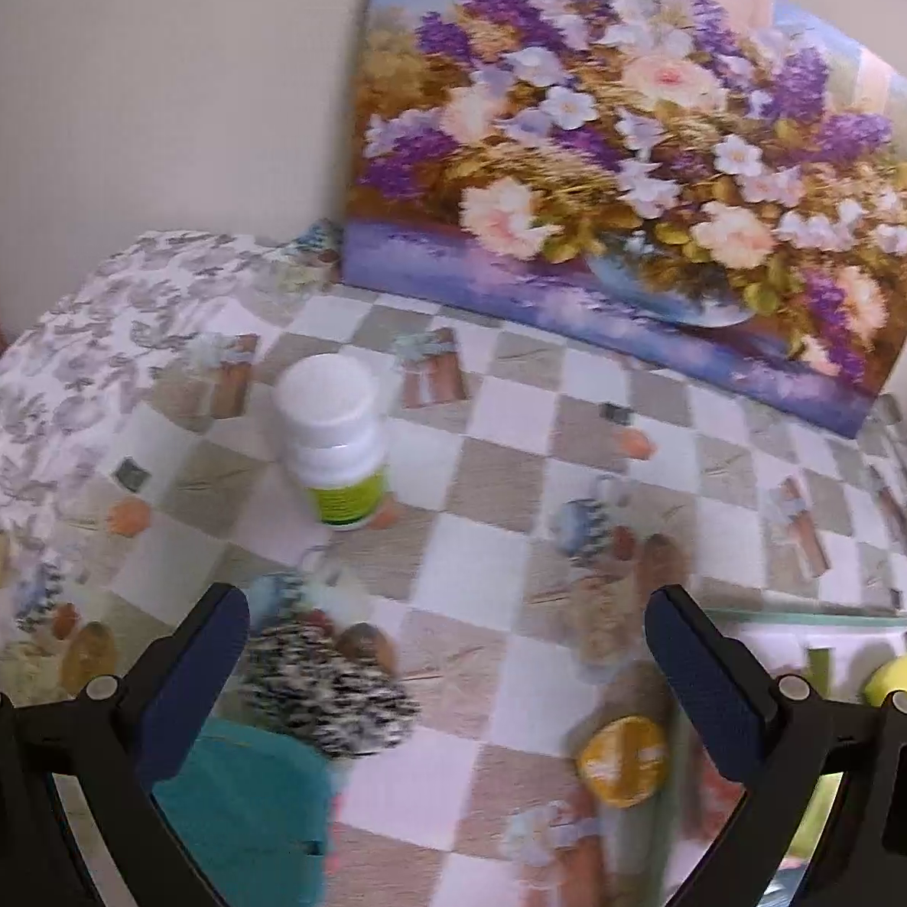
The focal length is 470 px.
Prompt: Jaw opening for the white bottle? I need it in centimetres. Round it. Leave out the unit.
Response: 5

